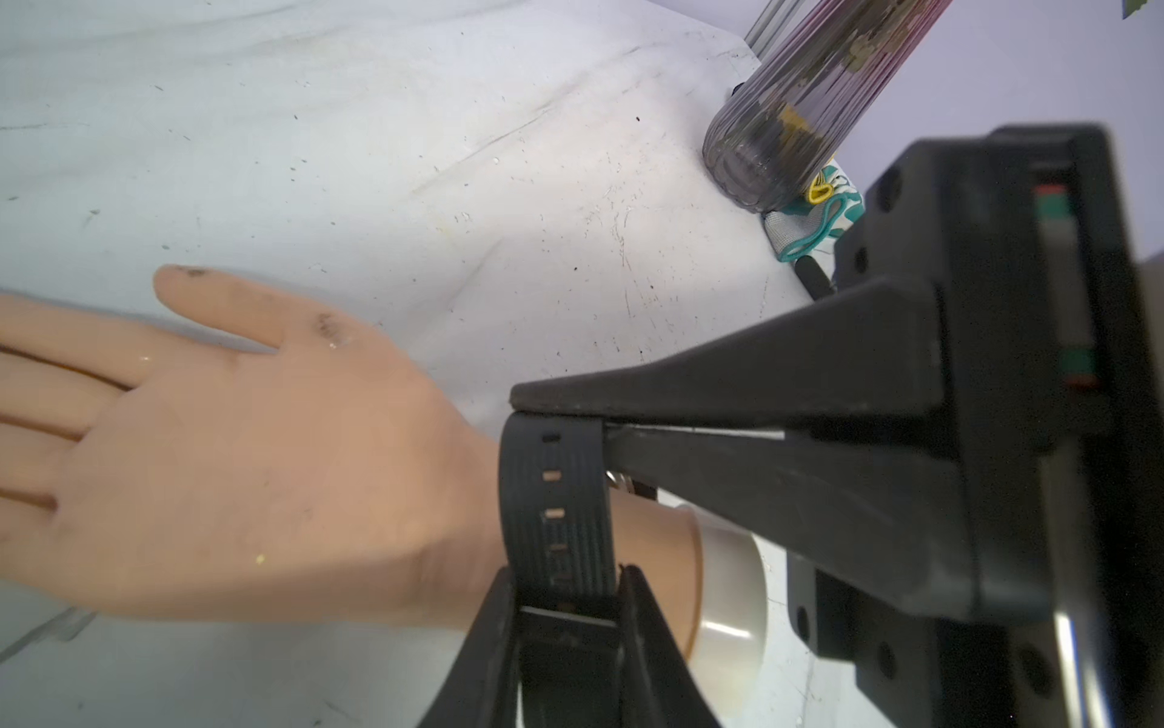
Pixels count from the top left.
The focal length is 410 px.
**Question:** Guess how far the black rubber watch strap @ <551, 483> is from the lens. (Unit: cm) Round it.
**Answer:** Maybe 8 cm.

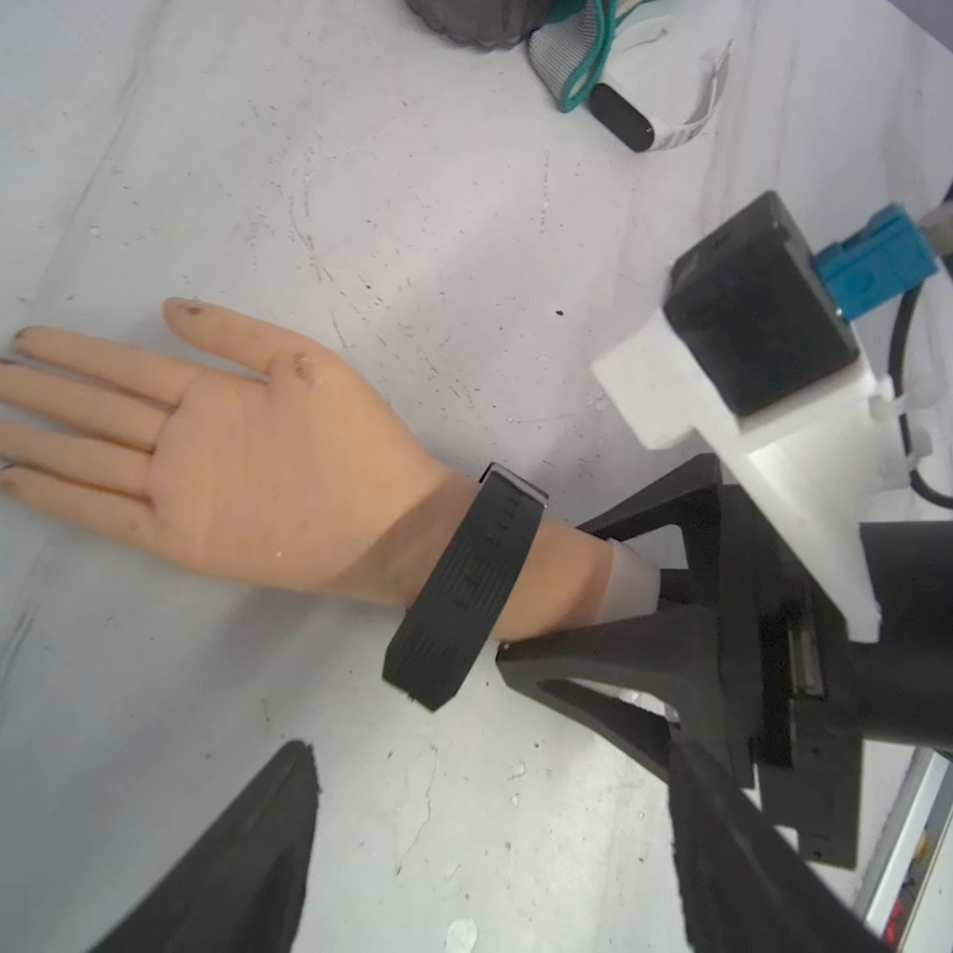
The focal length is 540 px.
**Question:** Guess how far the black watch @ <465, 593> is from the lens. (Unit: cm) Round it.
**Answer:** Maybe 16 cm.

